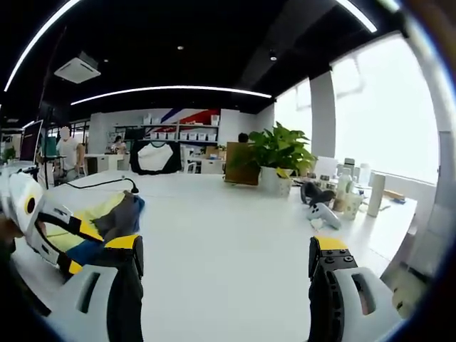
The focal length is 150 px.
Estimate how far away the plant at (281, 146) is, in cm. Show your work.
Real span ≈ 19.8 cm
Endpoints: (279, 168), (284, 127)
Span in the image = √((284 − 279)² + (168 − 127)²) = 41 px
Depth = focal length × real span / span in the image = 150 × 19.8 / 41 = 72.4 cm
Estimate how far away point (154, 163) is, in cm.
116.1
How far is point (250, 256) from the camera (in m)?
0.253
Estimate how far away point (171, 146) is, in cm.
123.6
